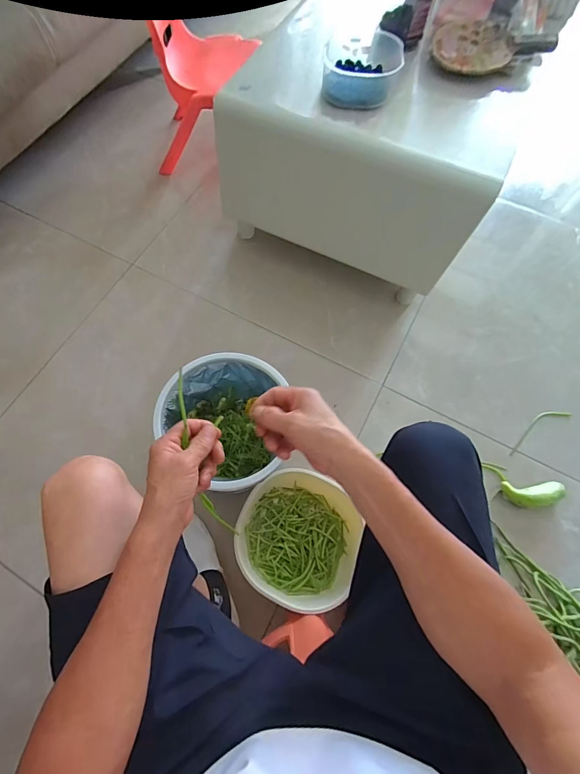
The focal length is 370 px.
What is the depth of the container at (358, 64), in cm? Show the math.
Edge pixels: (323, 64), (404, 64)
True size ≈ 16.1 cm
Apparent size = 404 − 323 = 81 px
Depth = focal length × true size / apparent size = 370 × 16.1 / 81 = 73.5 cm
